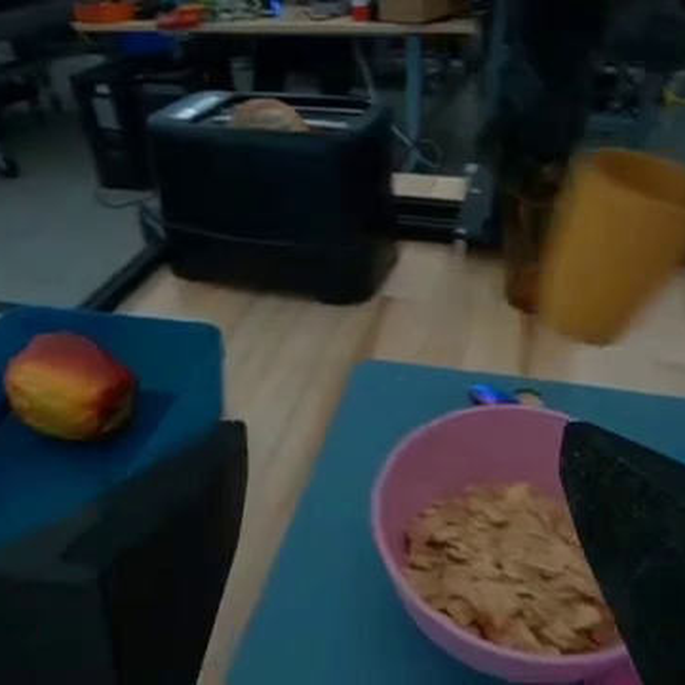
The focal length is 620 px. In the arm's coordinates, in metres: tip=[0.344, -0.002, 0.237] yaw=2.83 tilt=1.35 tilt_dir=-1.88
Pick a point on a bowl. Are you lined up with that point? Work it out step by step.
Bowl: pixel (510, 552)
Spot straight below the gripper: below the image
Error right in the image ≈ 0.064 m
Error up in the image ≈ 0.130 m
Image right, in the arm's axes = (cos(yaw), sin(yaw)) = (cos(2.83), sin(2.83)) = (-0.952, 0.307)
Image up, in the arm's axes = (-sin(yaw), cos(yaw)) = (-0.307, -0.952)
Move = error right × image right + error up × image up = 0.064 × (-0.952, 0.307) + 0.130 × (-0.307, -0.952) = (-0.101, -0.104) m
Target = tip + move = (0.344, -0.002) + (-0.101, -0.104) = (0.243, -0.106) m
Length of the move = √((-0.101)² + (-0.104)²) = 0.145 m
Lined up (within 0.02 m)? 0.145 ≥ 0.02, so no
